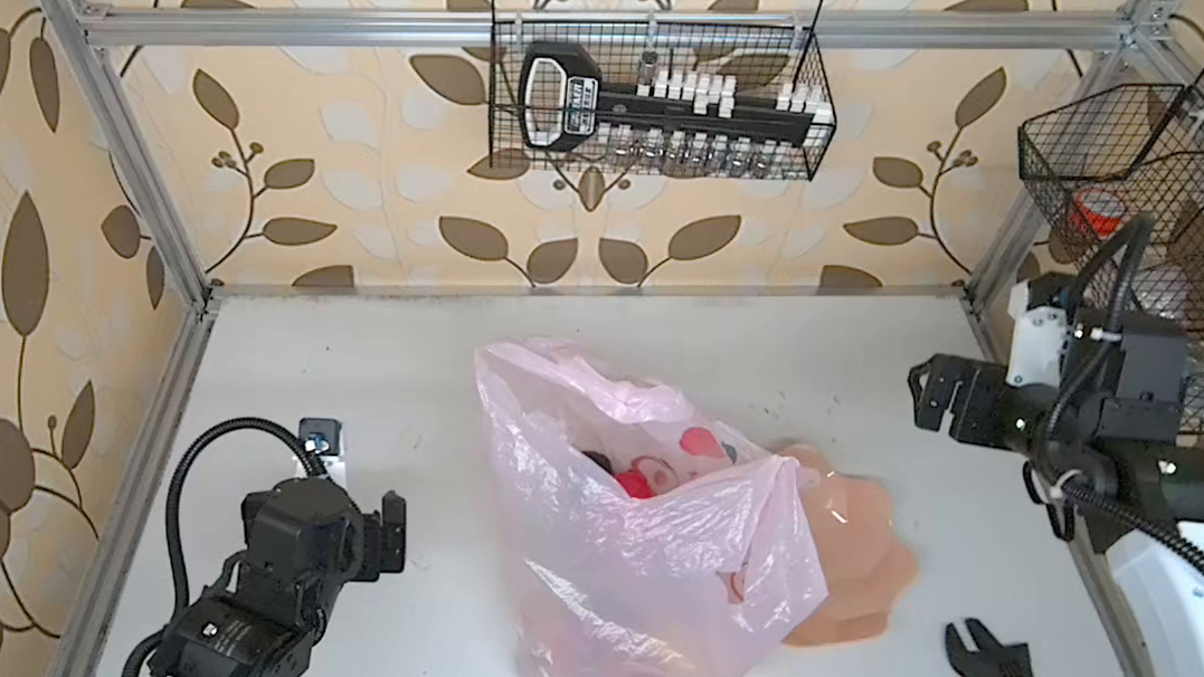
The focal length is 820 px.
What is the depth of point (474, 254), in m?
1.218
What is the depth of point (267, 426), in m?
0.668
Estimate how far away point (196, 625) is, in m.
0.546
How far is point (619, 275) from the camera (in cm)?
124.5
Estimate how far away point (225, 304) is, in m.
1.238
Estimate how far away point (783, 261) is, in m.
1.222
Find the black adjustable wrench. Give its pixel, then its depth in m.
(985, 664), 0.872 m
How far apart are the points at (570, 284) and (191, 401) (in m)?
0.566
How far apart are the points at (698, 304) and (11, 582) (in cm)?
92.2
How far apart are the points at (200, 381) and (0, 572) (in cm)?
36.3
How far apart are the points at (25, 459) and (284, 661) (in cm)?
52.2
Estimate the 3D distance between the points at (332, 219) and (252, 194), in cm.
11.2
